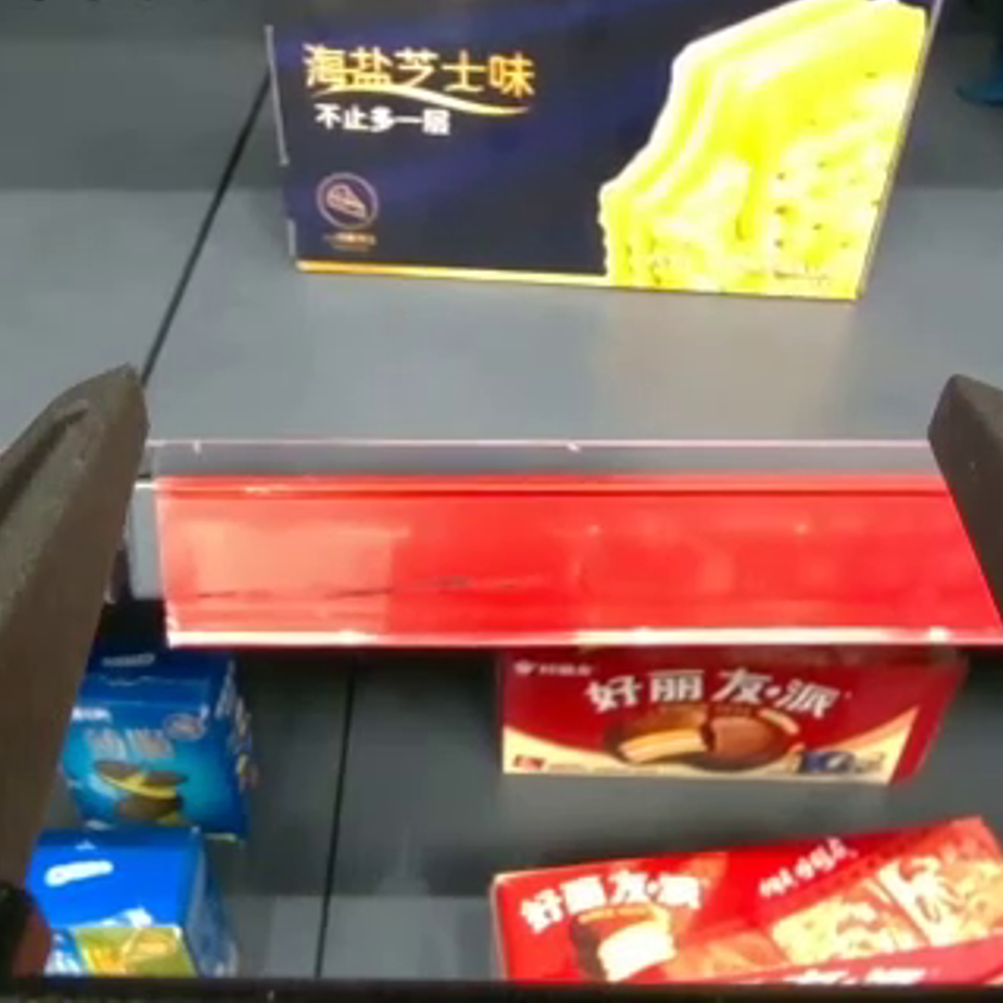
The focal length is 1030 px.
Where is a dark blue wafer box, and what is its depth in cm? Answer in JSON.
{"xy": [608, 89], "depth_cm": 27.2}
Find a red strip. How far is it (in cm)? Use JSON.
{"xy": [570, 551], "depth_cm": 25.5}
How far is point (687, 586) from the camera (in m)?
0.256
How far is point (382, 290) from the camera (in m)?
0.307
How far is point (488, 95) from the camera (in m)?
0.274
